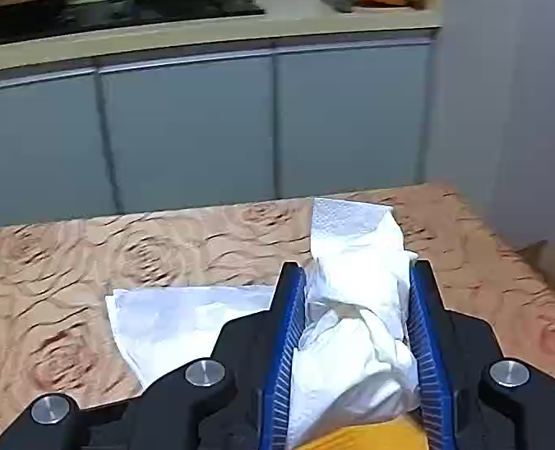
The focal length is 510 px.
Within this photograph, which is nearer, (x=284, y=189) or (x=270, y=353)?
(x=270, y=353)

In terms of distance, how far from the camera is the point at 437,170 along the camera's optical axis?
1.192 m

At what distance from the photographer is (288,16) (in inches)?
38.97

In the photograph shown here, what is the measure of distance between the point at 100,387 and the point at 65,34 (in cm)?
79.5

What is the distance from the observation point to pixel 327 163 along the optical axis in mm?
1168

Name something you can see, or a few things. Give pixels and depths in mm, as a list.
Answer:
- crumpled paper towel (352, 325): 112 mm
- flat white tissue (179, 317): 149 mm
- worktop (6, 309): 416 mm

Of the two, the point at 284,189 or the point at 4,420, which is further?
the point at 284,189

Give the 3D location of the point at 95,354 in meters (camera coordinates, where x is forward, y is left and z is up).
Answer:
(0.378, 0.146, -0.105)

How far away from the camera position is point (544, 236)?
3.801 feet

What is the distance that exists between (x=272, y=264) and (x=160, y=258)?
0.357 feet

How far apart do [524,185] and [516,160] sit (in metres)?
0.081

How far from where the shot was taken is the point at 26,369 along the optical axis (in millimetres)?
360

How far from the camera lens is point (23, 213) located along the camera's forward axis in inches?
39.75

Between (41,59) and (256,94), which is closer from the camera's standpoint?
(41,59)

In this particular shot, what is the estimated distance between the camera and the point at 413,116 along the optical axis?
3.834 feet

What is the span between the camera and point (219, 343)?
9.5 cm

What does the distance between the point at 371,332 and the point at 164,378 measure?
4.9cm

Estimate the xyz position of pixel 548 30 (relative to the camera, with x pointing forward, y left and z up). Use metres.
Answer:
(0.834, -0.526, 0.373)
